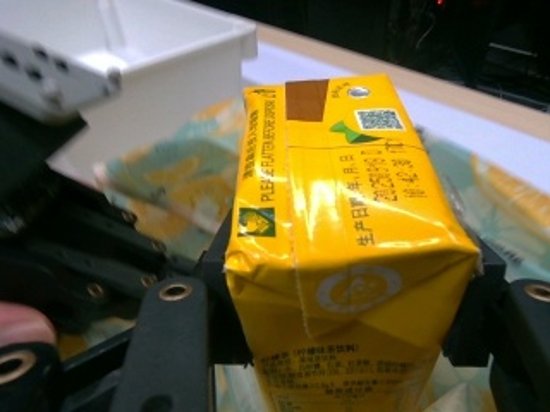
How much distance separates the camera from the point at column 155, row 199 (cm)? 22 cm
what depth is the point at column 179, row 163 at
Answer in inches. 8 in
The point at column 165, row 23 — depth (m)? 0.41 m
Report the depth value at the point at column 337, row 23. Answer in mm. 1533 mm
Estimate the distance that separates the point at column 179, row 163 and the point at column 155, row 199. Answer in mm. 33 mm
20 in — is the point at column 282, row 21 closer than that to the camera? No
